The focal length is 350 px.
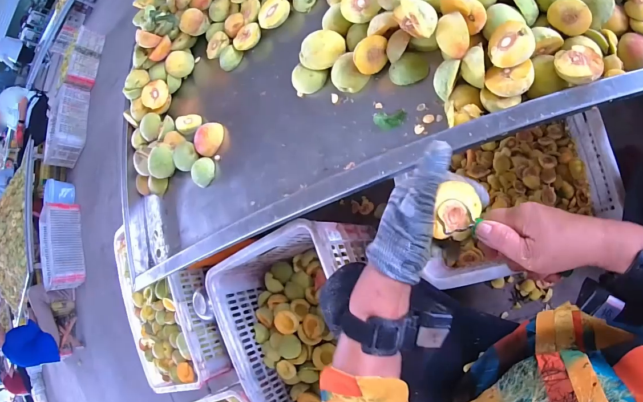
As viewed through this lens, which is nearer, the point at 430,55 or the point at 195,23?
the point at 430,55

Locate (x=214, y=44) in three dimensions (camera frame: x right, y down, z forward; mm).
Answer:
(-244, -318, 663)

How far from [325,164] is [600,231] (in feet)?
1.225

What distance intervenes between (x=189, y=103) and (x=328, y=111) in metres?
0.395

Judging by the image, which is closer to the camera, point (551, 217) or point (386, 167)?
point (551, 217)

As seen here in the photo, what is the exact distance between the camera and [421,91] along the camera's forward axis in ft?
1.462

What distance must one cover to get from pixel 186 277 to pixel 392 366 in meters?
0.783

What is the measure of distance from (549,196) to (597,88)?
0.354 meters

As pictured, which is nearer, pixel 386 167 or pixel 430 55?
pixel 386 167

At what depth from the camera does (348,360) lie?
30.7 centimetres

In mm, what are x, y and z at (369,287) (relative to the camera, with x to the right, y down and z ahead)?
(40, 75, 301)

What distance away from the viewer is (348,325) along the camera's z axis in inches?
12.14

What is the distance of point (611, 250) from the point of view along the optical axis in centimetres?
20.0

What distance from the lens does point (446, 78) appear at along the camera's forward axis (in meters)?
0.377

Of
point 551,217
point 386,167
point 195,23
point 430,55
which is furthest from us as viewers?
point 195,23

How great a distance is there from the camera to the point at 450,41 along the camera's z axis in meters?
0.354

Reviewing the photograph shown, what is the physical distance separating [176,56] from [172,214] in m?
0.335

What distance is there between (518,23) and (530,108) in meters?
0.100

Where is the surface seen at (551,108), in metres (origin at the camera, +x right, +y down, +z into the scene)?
(0.236, -0.107, 0.307)

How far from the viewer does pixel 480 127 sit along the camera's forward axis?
0.347 m

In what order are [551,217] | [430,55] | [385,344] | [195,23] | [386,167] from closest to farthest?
[551,217]
[385,344]
[386,167]
[430,55]
[195,23]

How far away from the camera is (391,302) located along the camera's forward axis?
0.299m

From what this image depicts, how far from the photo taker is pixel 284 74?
0.589 meters
